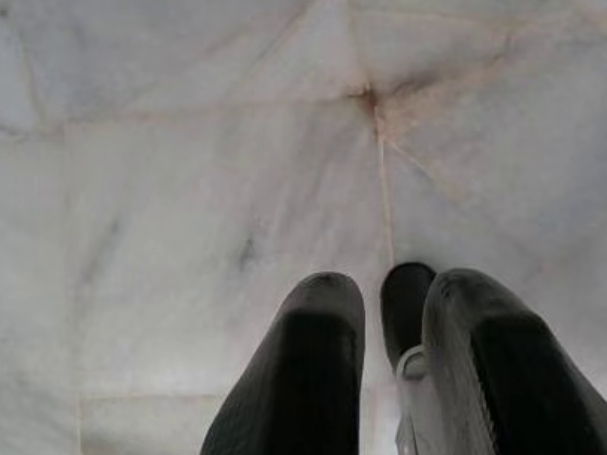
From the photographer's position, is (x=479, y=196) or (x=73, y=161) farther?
(x=73, y=161)

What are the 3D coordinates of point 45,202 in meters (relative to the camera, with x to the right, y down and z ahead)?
(-0.312, -0.030, 0.755)

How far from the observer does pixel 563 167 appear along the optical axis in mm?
638

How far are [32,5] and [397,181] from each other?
0.505 m

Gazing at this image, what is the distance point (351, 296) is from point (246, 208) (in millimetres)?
611

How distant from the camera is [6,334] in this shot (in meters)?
0.756

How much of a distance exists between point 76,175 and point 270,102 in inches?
9.95

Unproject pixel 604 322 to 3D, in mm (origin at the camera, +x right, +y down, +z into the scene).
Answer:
(325, 103, 620)

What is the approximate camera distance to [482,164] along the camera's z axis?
65.4 centimetres

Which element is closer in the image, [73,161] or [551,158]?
[551,158]

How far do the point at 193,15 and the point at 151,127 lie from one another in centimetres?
14.2

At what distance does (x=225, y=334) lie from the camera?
701mm

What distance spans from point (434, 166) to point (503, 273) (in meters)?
0.141

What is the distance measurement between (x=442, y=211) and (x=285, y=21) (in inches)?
11.27

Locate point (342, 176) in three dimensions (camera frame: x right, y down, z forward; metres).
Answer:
(0.045, -0.057, 0.684)

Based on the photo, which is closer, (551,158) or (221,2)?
(551,158)

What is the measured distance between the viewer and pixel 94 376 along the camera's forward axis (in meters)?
0.729

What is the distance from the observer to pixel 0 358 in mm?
756

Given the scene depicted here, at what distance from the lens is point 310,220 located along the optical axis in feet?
2.259

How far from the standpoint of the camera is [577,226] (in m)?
0.631

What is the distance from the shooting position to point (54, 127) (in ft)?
2.490
